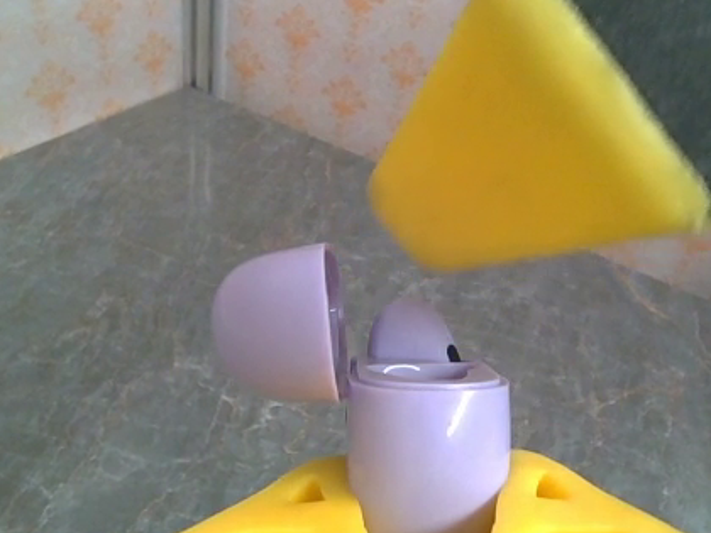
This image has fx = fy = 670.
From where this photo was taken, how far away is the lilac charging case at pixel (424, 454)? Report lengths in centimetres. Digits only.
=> 7.3
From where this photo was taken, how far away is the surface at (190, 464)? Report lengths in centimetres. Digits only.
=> 41.3
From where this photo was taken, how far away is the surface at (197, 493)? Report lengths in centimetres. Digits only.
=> 39.8
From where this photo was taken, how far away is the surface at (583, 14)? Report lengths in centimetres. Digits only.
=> 6.0
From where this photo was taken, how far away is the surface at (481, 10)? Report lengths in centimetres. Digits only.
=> 6.3
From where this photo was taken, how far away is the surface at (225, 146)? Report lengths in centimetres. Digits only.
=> 72.2
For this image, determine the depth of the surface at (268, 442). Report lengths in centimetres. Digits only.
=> 43.2
